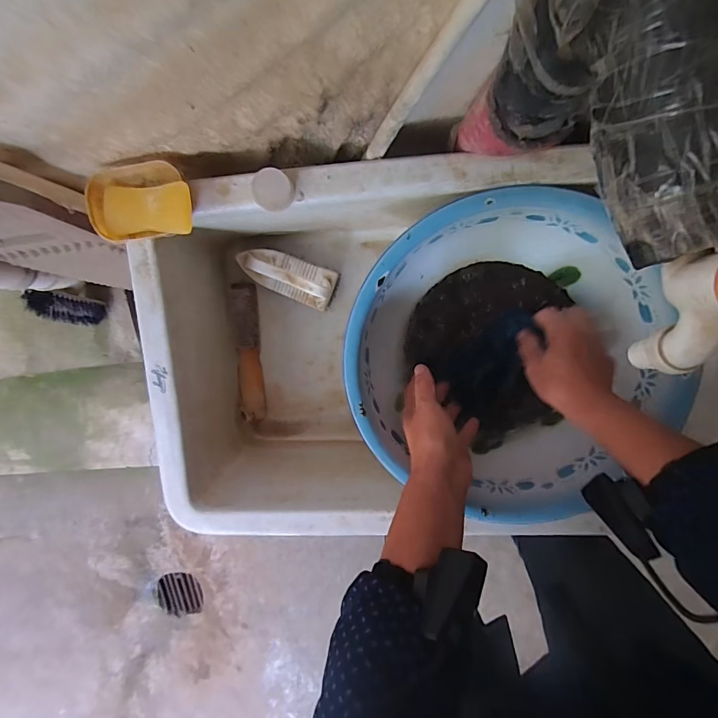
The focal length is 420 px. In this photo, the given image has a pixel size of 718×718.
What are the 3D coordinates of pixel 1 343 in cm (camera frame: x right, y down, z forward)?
(-80.9, -3.6, 92.5)

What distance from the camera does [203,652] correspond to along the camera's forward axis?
1.528 metres

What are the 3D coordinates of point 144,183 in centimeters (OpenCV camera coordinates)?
(-22.8, -18.6, 43.7)

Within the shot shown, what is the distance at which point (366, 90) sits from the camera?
0.341 m

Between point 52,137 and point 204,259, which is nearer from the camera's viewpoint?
point 52,137

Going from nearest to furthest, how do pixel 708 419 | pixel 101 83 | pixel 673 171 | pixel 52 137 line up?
pixel 673 171
pixel 101 83
pixel 52 137
pixel 708 419

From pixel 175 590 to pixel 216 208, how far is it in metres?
1.534

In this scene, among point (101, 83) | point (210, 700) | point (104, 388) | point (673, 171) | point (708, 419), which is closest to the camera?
point (673, 171)

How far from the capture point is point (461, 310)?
545 mm

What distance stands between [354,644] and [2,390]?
4.371 ft

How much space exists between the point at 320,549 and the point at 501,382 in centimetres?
101.4

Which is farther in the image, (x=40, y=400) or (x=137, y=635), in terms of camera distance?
(x=137, y=635)

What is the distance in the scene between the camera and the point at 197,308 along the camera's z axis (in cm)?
53.5

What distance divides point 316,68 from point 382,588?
39.4cm

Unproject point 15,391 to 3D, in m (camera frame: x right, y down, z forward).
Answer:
(-0.982, 0.092, 1.174)

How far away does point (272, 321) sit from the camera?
2.105 feet

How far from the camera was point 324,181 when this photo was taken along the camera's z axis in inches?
16.72

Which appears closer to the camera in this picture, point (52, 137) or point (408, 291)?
point (52, 137)

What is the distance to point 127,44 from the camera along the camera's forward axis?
24.6cm

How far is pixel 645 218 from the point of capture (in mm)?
175

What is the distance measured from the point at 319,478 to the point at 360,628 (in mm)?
265

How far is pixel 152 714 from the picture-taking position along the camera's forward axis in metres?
1.638

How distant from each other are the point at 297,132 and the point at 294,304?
26.8 centimetres
